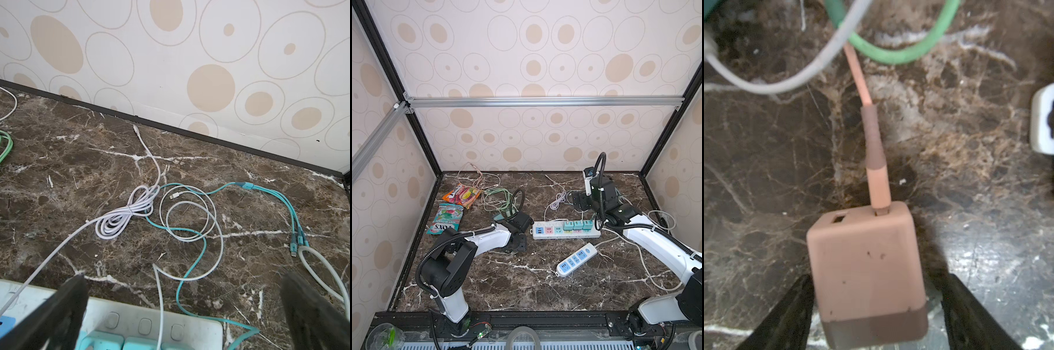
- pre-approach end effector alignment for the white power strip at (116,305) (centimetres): left 8.6 / down 17.1
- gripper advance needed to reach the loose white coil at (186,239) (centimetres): 19.7
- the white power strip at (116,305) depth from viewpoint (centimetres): 25.4
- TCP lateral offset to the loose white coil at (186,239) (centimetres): right 0.7
